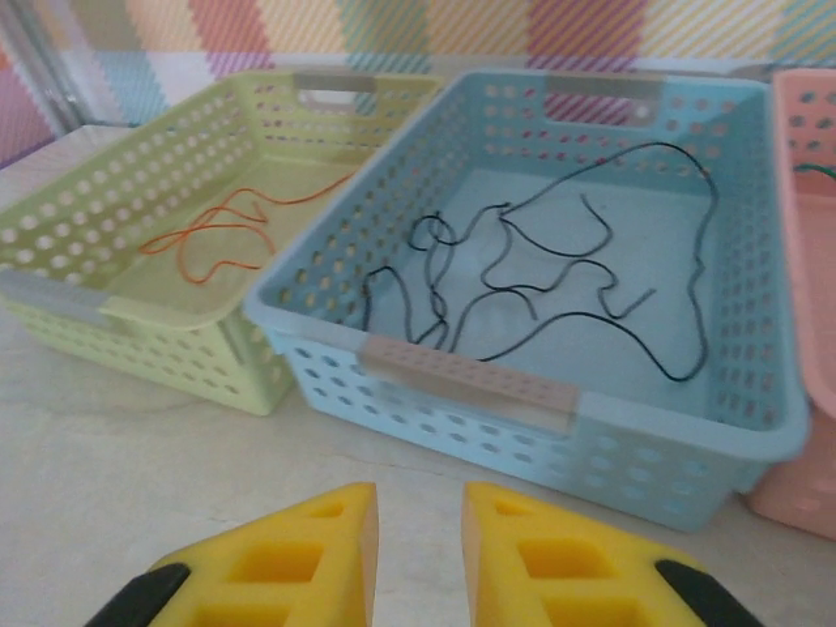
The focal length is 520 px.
the blue basket located at (x=572, y=414)_width: 21.1 cm.
the green basket located at (x=280, y=133) distance to camera: 48.4 cm.
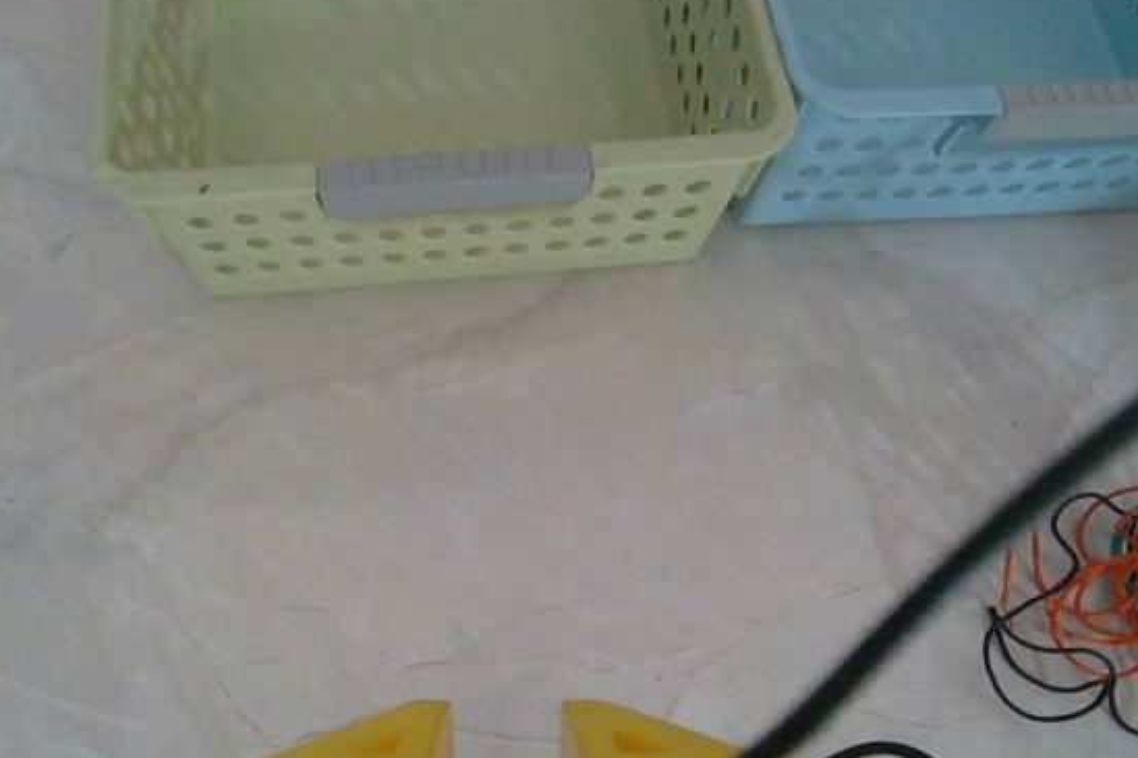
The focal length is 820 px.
the dimpled grey grip located at (x=546, y=175)_width: 1.6 cm.
the dimpled grey grip located at (x=546, y=175) distance to camera: 23.3 cm.
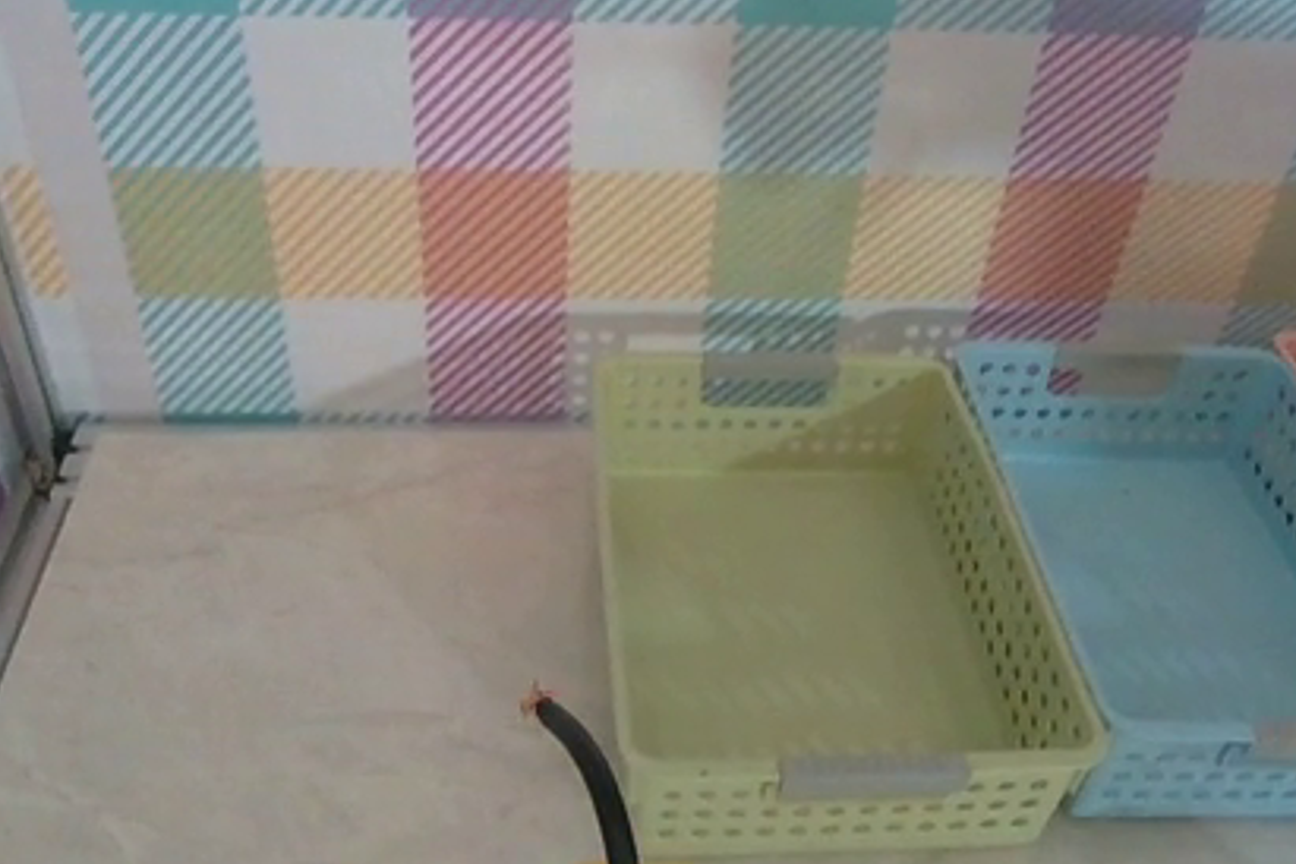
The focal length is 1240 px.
the smooth green plastic basket located at (x=849, y=676)_width: 22.5 cm.
the blue basket located at (x=1284, y=660) distance to camera: 66.9 cm.
